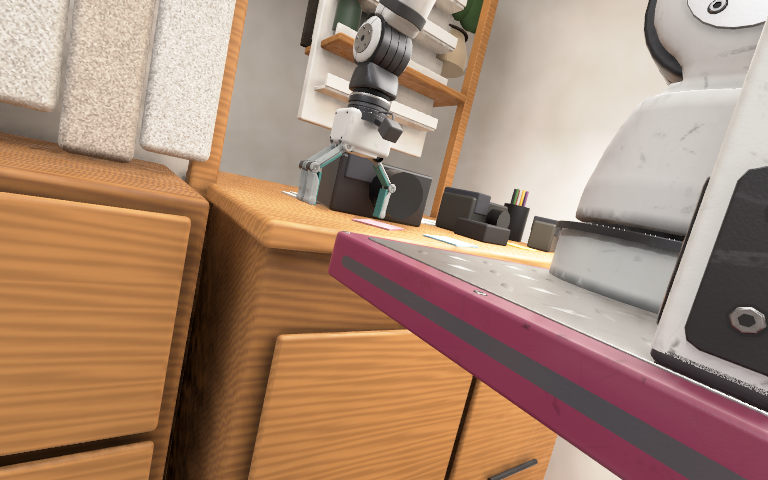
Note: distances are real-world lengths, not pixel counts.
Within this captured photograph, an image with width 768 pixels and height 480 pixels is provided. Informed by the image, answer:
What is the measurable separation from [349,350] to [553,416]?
1.878 feet

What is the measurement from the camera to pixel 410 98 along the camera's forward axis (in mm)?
1726

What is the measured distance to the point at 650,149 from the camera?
221 millimetres

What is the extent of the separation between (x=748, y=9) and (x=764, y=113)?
0.19 m

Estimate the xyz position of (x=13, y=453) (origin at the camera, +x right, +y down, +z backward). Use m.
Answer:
(-0.449, 0.259, -0.452)

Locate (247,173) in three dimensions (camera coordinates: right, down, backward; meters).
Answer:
(-1.045, -0.509, -2.853)

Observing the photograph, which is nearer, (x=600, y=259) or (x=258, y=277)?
(x=600, y=259)

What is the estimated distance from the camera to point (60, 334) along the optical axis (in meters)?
0.45

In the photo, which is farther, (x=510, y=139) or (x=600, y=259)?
(x=510, y=139)

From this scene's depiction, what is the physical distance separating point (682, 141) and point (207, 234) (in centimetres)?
85.4

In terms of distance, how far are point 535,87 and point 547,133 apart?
0.907 ft

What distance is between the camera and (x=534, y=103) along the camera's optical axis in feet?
6.32

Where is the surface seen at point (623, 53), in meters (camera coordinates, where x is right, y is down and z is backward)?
(1.031, -0.803, -1.604)

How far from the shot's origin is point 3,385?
1.411 ft

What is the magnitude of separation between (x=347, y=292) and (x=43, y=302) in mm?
393

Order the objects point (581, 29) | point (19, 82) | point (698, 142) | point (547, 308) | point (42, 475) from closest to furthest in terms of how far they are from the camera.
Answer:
1. point (547, 308)
2. point (698, 142)
3. point (42, 475)
4. point (19, 82)
5. point (581, 29)

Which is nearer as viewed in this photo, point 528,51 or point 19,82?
point 19,82

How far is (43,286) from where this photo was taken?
429 mm

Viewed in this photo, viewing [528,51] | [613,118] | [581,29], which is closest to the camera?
[613,118]

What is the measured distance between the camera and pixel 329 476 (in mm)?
686

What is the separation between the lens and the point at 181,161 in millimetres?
1083

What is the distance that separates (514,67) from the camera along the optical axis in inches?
80.78

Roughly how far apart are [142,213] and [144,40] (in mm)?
431
